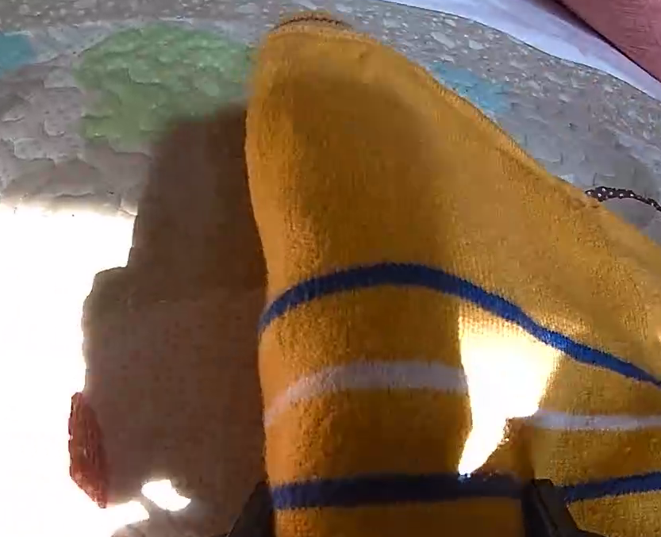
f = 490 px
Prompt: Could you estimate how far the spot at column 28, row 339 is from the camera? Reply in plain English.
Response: In this image, the depth of the spot at column 28, row 339 is roughly 13.6 centimetres.

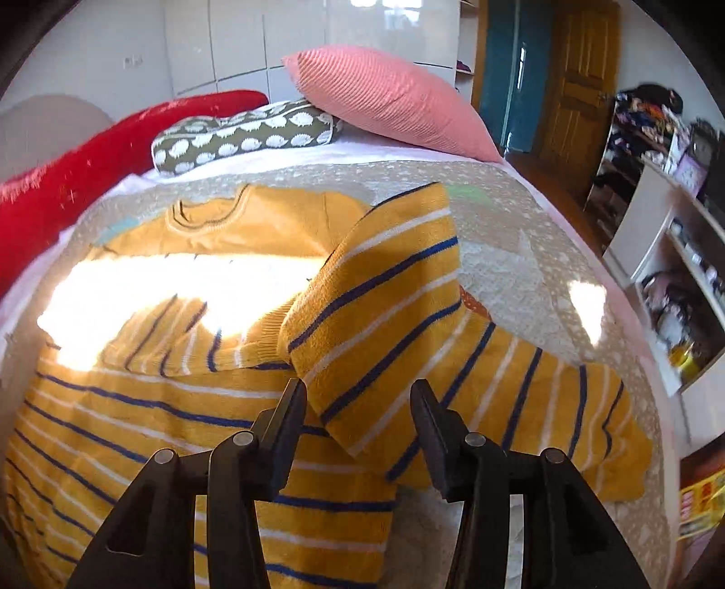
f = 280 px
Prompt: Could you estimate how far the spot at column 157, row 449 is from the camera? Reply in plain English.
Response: In this image, the depth of the spot at column 157, row 449 is roughly 12.4 centimetres.

